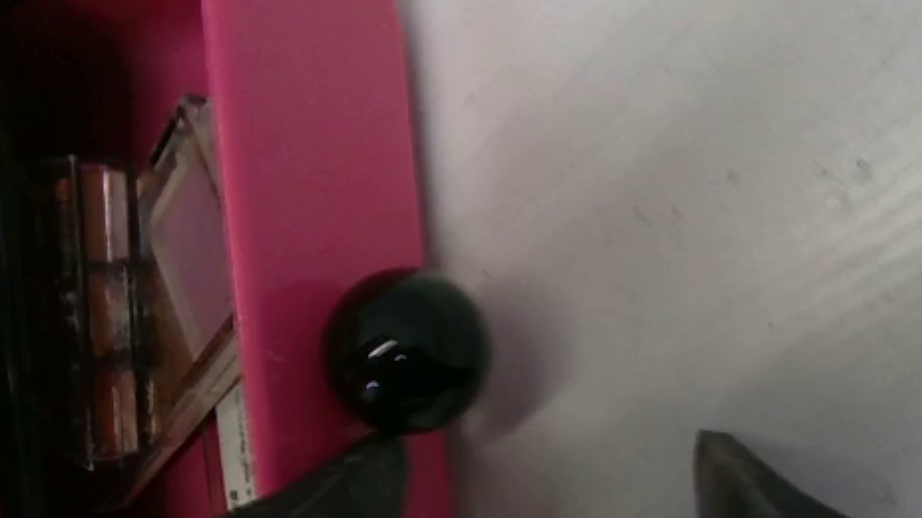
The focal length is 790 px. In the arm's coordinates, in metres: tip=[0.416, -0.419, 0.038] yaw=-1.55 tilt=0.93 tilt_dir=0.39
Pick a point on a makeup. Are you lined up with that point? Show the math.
Makeup: pixel (154, 285)
Spot straight below the gripper: (588, 438)
Error right in the image ≈ -0.084 m
Error up in the image ≈ 0.033 m
Image right, in the arm's axes = (cos(yaw), sin(yaw)) = (cos(-1.55), sin(-1.55)) = (0.021, -1.000)
Image up, in the arm's axes = (-sin(yaw), cos(yaw)) = (1.000, 0.021)
Move = error right * image right + error up * image up = -0.084 * (0.021, -1.000) + 0.033 * (1.000, 0.021) = (0.031, 0.085) m
New position = tip + move = (0.416, -0.419) + (0.031, 0.085) = (0.447, -0.334) m
Length of the move = sqrt(0.031^2 + 0.085^2) = 0.090 m
Lined up (within 0.02 m)? 0.090 >= 0.02, so no
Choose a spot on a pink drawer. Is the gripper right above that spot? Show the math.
Pink drawer: pixel (313, 96)
Spot straight below the gripper: (588, 438)
Error right in the image ≈ -0.034 m
Error up in the image ≈ 0.065 m
Image right, in the arm's axes = (cos(yaw), sin(yaw)) = (cos(-1.55), sin(-1.55)) = (0.021, -1.000)
Image up, in the arm's axes = (-sin(yaw), cos(yaw)) = (1.000, 0.021)
Move = error right * image right + error up * image up = -0.034 * (0.021, -1.000) + 0.065 * (1.000, 0.021) = (0.064, 0.035) m
New position = tip + move = (0.416, -0.419) + (0.064, 0.035) = (0.480, -0.384) m
Length of the move = sqrt(0.064^2 + 0.035^2) = 0.073 m
Lined up (within 0.02 m)? 0.073 >= 0.02, so no
